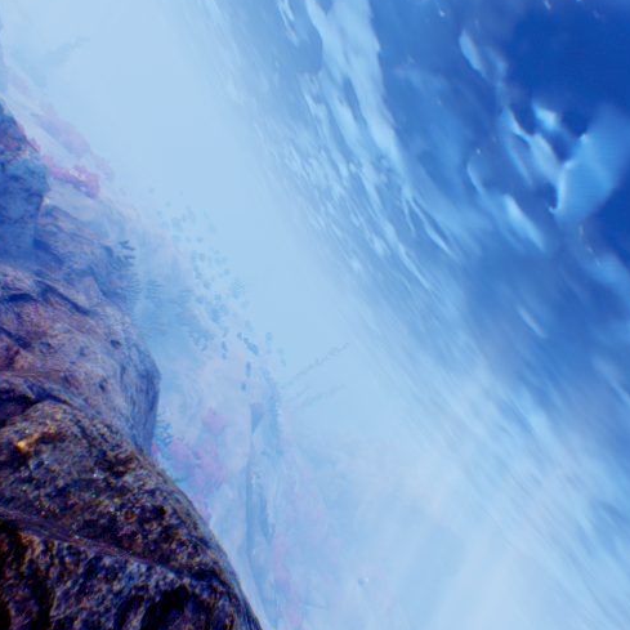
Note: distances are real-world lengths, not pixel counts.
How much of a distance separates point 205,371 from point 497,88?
18019 mm

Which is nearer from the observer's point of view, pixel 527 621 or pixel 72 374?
pixel 72 374

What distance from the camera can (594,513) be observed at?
54.0ft

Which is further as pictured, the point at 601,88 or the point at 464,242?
the point at 464,242

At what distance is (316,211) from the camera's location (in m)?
32.6

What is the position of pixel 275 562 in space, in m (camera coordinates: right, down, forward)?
(-1.86, 11.22, 18.73)

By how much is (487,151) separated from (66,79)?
4498cm

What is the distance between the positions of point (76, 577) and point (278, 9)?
20558 millimetres

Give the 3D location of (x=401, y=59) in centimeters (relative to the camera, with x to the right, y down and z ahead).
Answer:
(231, -692, 1125)

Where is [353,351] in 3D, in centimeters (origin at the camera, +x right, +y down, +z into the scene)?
(598, 574, 6610)

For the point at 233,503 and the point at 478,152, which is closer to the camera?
the point at 478,152

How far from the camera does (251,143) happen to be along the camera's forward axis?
142ft

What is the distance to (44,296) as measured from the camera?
5081mm

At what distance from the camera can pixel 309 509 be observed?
89.4 feet

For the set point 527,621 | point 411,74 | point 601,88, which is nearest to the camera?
point 601,88

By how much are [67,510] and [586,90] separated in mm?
9007

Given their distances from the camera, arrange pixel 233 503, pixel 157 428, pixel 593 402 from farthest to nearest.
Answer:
pixel 233 503, pixel 157 428, pixel 593 402

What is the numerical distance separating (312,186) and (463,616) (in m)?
58.8

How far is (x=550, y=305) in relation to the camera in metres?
11.4

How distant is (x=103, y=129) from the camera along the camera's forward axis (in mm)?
43875

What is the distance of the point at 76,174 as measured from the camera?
11975 millimetres

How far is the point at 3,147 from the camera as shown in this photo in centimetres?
662

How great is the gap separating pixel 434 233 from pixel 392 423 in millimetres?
63453
